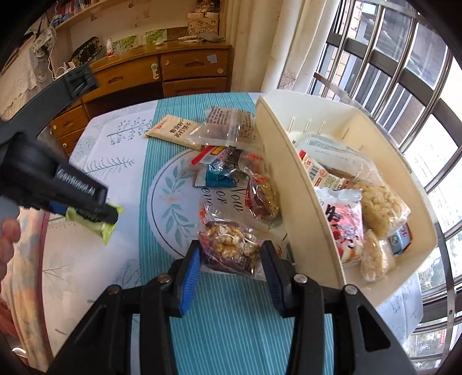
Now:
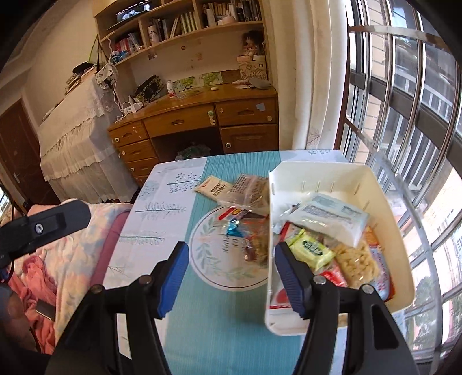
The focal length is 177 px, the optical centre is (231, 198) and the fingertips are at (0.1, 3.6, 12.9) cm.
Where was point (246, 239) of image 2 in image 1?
[244, 186]
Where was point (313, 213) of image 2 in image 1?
[324, 148]
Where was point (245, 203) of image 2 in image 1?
[231, 138]
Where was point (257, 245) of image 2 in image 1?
[268, 191]
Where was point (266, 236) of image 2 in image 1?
[272, 180]
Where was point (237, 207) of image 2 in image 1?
[218, 144]
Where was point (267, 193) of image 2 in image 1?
[260, 125]
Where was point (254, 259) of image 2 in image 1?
[266, 214]
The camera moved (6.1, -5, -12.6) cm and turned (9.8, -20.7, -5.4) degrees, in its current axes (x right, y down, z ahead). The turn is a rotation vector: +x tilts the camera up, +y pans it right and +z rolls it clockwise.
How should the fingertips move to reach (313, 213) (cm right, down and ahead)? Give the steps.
Match in image 1: (324, 148)
Lens distortion: large, but it mostly cancels out here
Corrected for the turn = (324, 148) rotated by (-9.8, 20.7, 5.4) degrees = (429, 184)
Shift in x = 429 − 313 = 116 px
Pixels from centre = 429 − 231 = 198 px
Depth = (focal length × move right − pixels from centre × move ahead) ÷ shift = (177 × 6.1 − 198 × (-12.6)) ÷ 116 = (1079.7 − (-2494.8)) ÷ 116 = 3574.5 ÷ 116 = 30.8 cm
Right of the camera ≈ 15.4 cm
Down from the camera ≈ 2.8 cm
From the fingertips = (right, down, depth) − fingertips = (15.4, 2.8, 30.8) − (0.1, 3.6, 12.9) = (15.3, -0.8, 17.9) cm
Would closing now pinch that exact spot? no
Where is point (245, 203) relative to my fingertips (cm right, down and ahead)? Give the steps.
Match in image 1: (231, 138)
Lens distortion: small
Corrected for the turn = (231, 138) rotated by (-9.8, 20.7, 5.4) degrees = (301, 171)
Shift in x = 301 − 245 = 56 px
Pixels from centre = 301 − 231 = 70 px
Depth = (focal length × move right − pixels from centre × move ahead) ÷ shift = (177 × 6.1 − 70 × (-12.6)) ÷ 56 = (1079.7 − (-882)) ÷ 56 = 1961.7 ÷ 56 = 35.0 cm
Right of the camera = (x − centre x) × depth ÷ focal length = (245 − 231) × 35.0 ÷ 177 = 2.8 cm
Down from the camera = (y − centre y) × depth ÷ focal length = (203 − 198) × 35.0 ÷ 177 = 1.0 cm
From the fingertips = (right, down, depth) − fingertips = (2.8, 1.0, 35.0) − (0.1, 3.6, 12.9) = (2.7, -2.6, 22.1) cm
Would closing now pinch that exact spot? no
